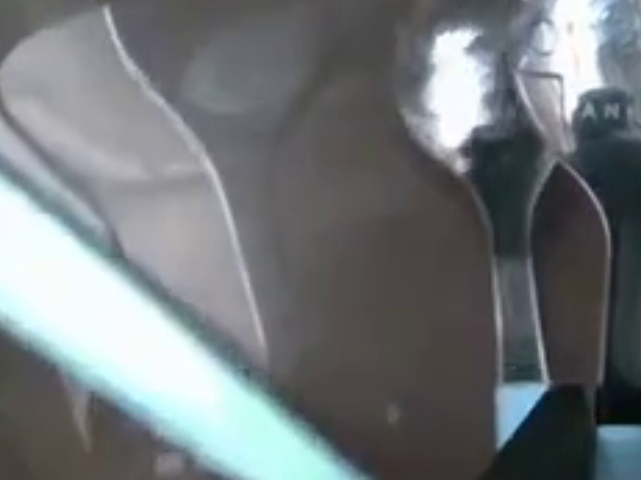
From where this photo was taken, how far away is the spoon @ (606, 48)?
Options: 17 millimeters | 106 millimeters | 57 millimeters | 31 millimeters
106 millimeters
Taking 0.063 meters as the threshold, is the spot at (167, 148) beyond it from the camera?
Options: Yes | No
Yes
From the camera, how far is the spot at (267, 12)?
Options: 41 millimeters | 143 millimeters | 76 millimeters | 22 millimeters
143 millimeters
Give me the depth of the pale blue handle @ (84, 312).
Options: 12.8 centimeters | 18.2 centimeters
12.8 centimeters
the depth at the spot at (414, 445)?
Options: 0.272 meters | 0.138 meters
0.138 meters
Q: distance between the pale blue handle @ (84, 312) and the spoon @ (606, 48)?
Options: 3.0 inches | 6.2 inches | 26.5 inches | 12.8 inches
3.0 inches
